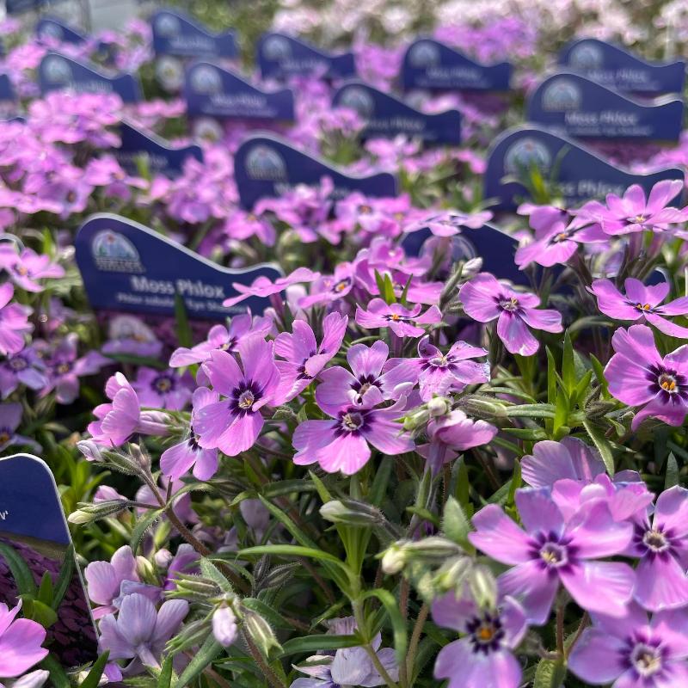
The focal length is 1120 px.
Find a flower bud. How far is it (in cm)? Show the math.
Location: (351, 512)
Edges: (320, 508), (383, 517)
Apparent span = √((383 − 320)² + (517 − 508)²) = 64 px
Actual span ≈ 1.0 cm
Depth = focal length × actual span / apparent span = 1120 × 1.0 / 64 = 17.5 cm
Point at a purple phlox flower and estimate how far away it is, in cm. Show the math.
Location: (556, 553)
Edges: (474, 524), (634, 582)
Apparent span = √((634 − 474)² + (582 − 524)²) = 170 px
Actual span ≈ 2.4 cm
Depth = focal length × actual span / apparent span = 1120 × 2.4 / 170 = 15.8 cm
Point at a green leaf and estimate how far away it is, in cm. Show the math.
Location: (318, 643)
Edges: (282, 648), (360, 639)
Apparent span = √((360 − 282)² + (648 − 639)²) = 79 px
Actual span ≈ 1.3 cm
Depth = focal length × actual span / apparent span = 1120 × 1.3 / 79 = 18.4 cm
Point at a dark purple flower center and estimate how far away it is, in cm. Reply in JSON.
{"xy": [485, 632], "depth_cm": 16.3}
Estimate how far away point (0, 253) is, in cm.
26.2
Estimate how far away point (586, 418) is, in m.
0.197
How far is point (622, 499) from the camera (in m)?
0.166
